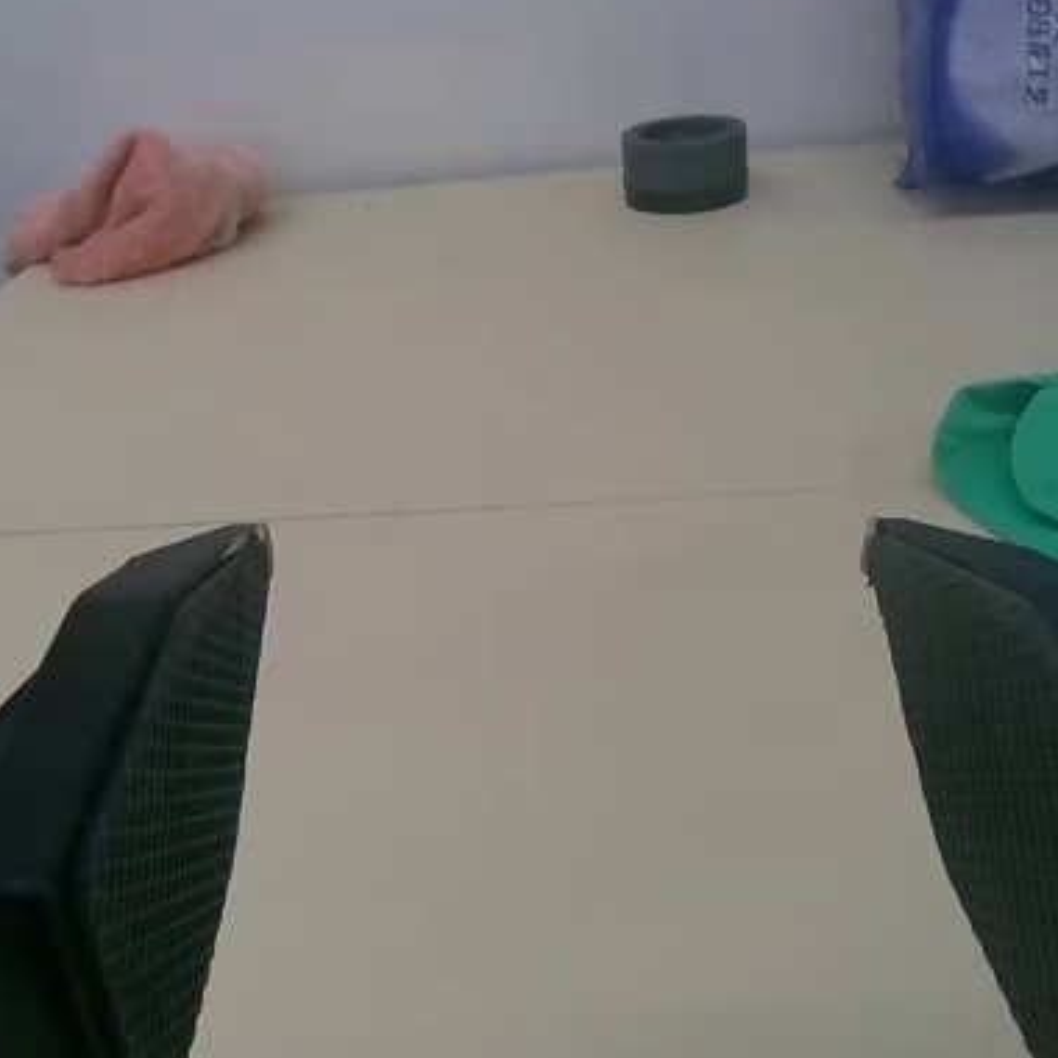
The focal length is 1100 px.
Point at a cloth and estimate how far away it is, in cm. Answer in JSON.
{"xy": [157, 204], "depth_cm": 56.8}
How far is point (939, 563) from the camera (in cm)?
8.8
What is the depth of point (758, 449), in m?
0.334
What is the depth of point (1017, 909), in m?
0.075
